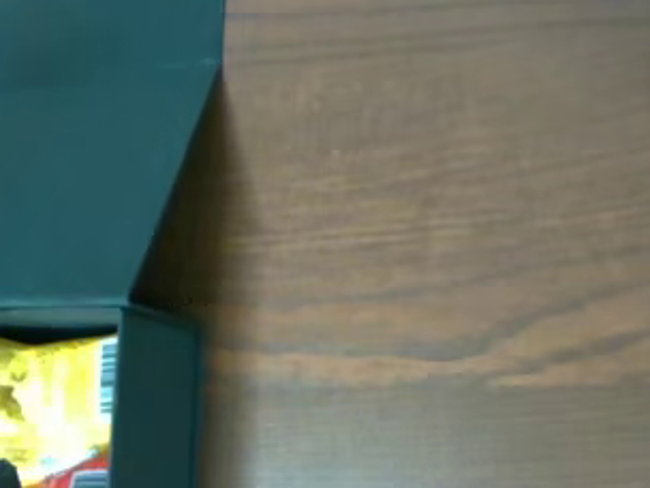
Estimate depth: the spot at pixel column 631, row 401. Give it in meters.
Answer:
The camera is 0.328 meters from the spot at pixel column 631, row 401.
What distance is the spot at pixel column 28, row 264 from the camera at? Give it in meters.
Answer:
Somewhere near 0.354 meters.
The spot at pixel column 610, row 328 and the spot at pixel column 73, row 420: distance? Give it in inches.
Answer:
Straight line: 10.8 inches.
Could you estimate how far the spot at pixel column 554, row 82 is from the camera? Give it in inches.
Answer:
About 14.8 inches from the camera.
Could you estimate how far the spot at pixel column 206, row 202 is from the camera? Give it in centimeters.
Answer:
Maybe 41.9 centimeters.
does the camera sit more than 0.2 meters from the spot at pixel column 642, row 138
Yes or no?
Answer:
Yes
